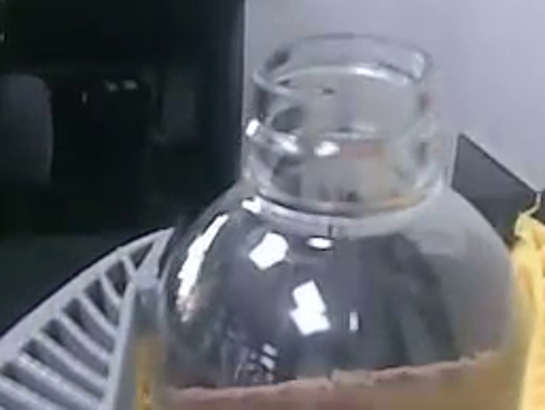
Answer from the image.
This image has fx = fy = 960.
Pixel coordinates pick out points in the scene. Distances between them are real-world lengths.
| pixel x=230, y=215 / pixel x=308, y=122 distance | 0.6in. |
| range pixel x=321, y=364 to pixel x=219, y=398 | 0.5in. |
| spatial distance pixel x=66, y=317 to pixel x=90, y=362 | 0.3in. |
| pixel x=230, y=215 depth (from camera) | 4.5in. |
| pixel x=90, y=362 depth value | 4.1in. |
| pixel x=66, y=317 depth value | 4.2in. |
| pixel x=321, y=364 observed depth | 4.1in. |
